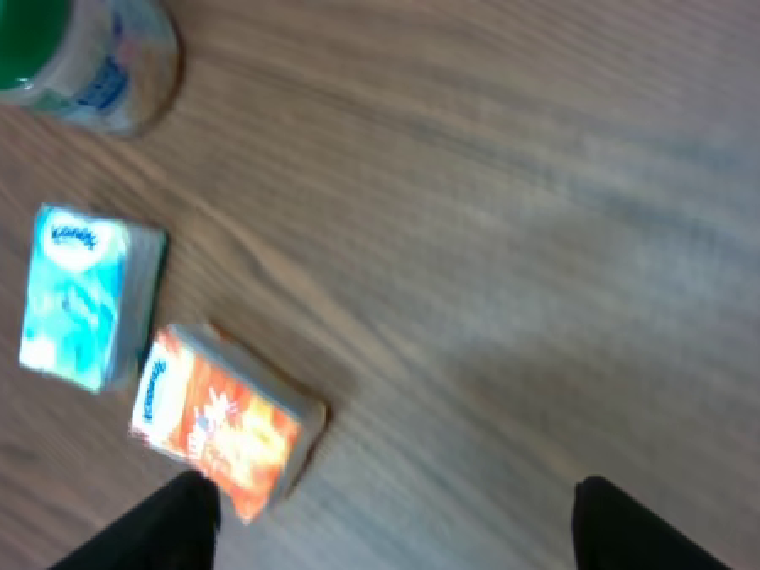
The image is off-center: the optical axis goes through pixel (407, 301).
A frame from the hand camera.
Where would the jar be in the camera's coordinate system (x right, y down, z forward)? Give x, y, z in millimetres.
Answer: (-123, -89, 200)
